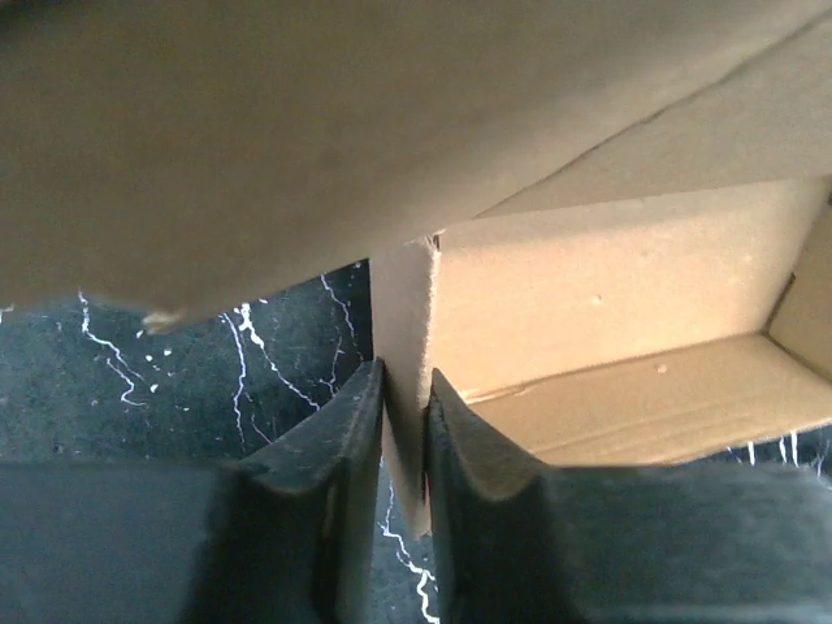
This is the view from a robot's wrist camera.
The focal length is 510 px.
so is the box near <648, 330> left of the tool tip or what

no

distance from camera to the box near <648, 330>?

0.195 m

